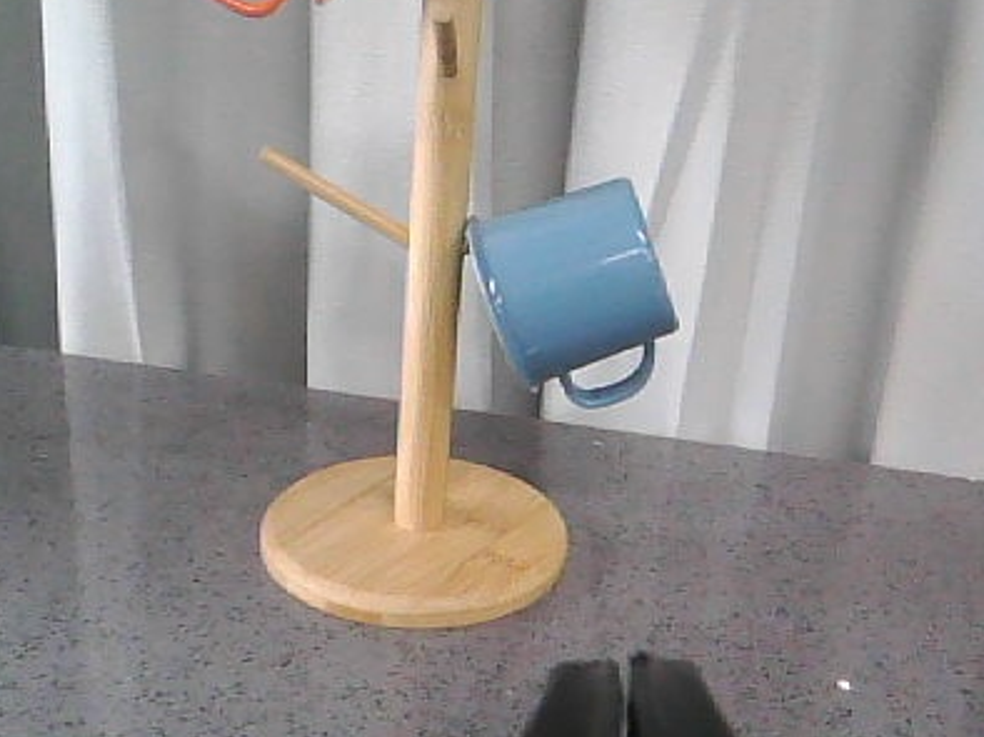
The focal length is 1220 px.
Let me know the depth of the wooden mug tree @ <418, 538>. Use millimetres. Looks like 525 mm.
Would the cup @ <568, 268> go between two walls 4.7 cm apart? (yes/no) No
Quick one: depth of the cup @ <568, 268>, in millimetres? Looks like 465 mm.
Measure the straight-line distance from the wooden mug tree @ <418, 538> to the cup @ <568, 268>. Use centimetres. About 14.0 cm apart.
